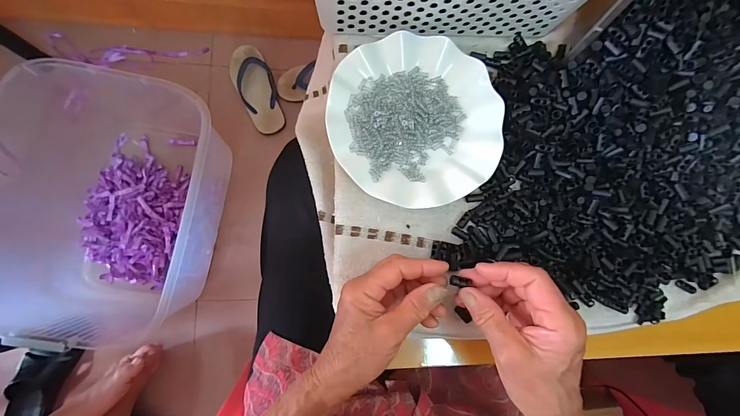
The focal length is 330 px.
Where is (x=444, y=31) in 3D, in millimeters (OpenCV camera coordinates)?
(83, -195, 360)

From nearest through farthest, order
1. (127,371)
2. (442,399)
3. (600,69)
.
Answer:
1. (600,69)
2. (442,399)
3. (127,371)

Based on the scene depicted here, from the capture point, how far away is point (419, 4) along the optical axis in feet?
1.03

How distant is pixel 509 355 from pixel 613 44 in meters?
0.30

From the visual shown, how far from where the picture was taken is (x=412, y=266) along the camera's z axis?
286mm

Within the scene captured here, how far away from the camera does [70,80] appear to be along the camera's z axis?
73.0 cm

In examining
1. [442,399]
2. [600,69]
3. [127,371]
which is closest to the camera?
[600,69]

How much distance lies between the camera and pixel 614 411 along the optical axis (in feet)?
2.05

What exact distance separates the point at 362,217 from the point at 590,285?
10.14 inches

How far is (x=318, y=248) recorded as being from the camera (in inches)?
15.42

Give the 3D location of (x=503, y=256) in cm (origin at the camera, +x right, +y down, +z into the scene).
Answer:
(13.9, 5.0, 33.8)

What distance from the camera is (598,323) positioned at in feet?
1.18

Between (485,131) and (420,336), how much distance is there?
0.750ft

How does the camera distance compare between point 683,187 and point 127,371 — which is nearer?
point 683,187

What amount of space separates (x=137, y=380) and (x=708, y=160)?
3.198 ft

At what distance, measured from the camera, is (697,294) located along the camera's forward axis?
36.4 centimetres

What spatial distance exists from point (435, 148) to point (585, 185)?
16.7cm

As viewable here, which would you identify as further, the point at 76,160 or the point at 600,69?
the point at 76,160

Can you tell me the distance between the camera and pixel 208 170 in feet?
2.53

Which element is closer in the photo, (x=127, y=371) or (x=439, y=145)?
(x=439, y=145)

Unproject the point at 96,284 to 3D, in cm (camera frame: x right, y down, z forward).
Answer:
(-65.7, 18.3, 78.2)

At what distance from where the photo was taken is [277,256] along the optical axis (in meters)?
0.42

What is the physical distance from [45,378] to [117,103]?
0.62 metres
